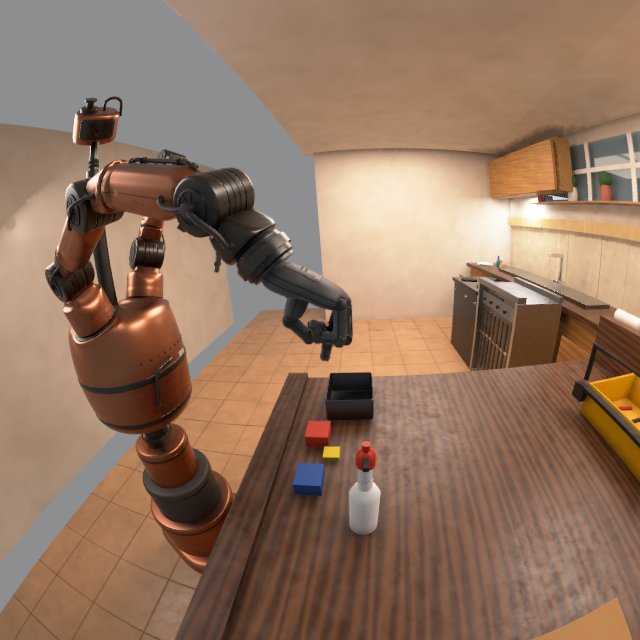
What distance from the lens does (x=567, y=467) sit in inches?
22.72

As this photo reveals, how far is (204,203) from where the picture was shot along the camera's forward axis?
249 millimetres

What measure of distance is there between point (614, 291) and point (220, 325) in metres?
5.220

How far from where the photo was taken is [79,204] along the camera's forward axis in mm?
323

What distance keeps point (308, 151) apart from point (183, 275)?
2.509 metres

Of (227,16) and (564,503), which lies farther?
(227,16)

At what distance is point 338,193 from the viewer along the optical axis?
4.062 meters

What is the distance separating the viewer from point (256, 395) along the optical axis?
2.741 metres

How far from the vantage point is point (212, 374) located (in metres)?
3.204

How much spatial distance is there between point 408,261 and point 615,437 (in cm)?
394.6

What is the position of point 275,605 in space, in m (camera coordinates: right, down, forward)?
(-0.090, 0.579, 0.384)

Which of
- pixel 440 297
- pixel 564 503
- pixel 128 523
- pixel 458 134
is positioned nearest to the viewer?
pixel 564 503

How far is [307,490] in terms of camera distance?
0.682 meters

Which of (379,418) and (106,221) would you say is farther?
(379,418)

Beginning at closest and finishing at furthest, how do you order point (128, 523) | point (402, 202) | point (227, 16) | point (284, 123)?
point (227, 16) < point (128, 523) < point (284, 123) < point (402, 202)

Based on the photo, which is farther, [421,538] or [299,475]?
[299,475]

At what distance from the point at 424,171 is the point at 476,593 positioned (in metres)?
4.597

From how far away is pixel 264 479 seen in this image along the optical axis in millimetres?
722

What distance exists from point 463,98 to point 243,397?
3473 millimetres

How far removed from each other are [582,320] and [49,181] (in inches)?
164.41

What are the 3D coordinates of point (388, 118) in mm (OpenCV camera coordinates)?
(721, -2122, 2505)

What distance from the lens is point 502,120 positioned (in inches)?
83.71

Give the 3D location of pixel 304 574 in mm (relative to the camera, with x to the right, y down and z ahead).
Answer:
(-33, 550, 460)
